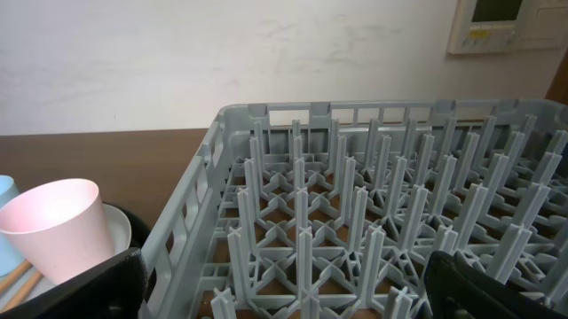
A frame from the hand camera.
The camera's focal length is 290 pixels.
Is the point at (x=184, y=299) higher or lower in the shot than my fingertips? lower
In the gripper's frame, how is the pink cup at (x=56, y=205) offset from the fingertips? left 8.9 in, down 3.5 in and forward 6.6 in
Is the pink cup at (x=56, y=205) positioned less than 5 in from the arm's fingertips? no
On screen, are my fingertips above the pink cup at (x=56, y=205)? no
